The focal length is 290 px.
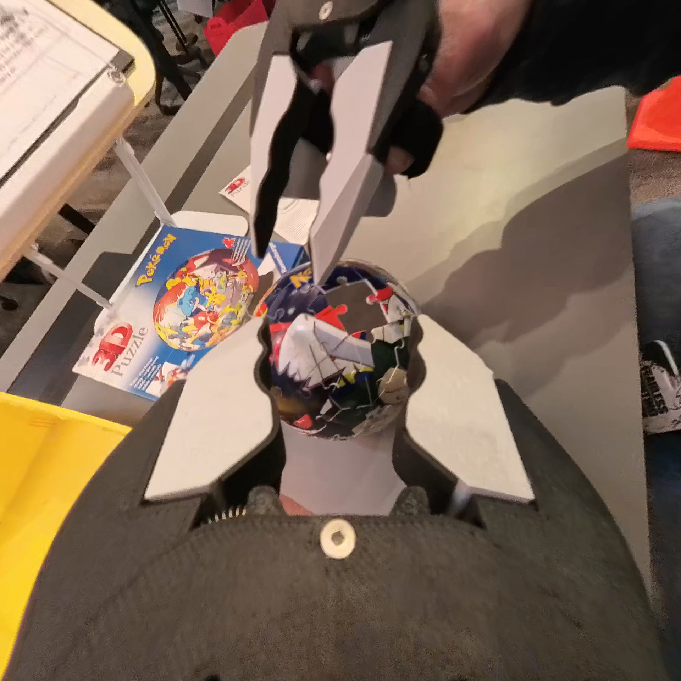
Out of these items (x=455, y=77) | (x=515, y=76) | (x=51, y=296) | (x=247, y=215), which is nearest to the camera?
(x=455, y=77)

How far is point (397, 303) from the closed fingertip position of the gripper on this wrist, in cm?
4.1

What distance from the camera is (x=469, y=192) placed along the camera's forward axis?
0.324 m

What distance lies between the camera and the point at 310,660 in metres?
0.037

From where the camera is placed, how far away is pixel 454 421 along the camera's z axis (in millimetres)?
75

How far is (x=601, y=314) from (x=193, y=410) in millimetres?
305

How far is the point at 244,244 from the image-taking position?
0.310 meters

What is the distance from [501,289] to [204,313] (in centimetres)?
28.9

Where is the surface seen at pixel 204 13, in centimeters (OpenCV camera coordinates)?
(-122.3, -293.8, 256.9)

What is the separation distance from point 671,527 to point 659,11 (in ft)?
1.090

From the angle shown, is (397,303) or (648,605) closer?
(648,605)

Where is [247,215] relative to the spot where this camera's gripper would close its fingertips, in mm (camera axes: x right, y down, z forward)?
(-135, -170, 271)

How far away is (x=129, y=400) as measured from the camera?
0.335 m

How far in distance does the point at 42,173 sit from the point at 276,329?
24.2 cm

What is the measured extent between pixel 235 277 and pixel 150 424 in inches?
9.68

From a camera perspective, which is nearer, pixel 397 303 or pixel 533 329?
pixel 397 303

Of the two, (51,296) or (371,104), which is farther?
(51,296)

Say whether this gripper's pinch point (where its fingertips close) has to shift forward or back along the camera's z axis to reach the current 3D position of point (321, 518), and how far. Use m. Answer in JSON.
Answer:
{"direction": "back", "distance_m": 0.091}

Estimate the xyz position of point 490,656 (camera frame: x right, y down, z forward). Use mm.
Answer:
(20, 41, 38)

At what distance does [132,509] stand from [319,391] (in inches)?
3.99

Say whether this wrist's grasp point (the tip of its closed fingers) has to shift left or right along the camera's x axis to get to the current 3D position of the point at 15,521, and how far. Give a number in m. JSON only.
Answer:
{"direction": "left", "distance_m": 0.349}

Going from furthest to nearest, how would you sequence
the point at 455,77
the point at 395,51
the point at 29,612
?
the point at 455,77 > the point at 395,51 > the point at 29,612

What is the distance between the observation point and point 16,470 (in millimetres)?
315

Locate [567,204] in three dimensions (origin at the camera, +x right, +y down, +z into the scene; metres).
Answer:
(0.226, -0.135, 0.285)

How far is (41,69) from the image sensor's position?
9.64 inches

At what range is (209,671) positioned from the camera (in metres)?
0.036

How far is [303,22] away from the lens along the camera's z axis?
0.436 ft
